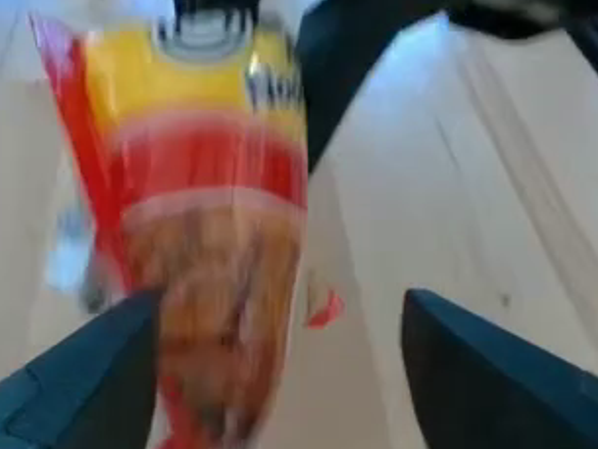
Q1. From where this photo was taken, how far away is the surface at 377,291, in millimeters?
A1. 289 millimeters

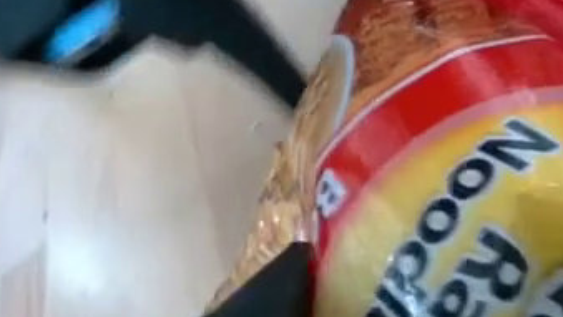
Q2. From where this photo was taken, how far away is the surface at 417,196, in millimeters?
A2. 75 millimeters

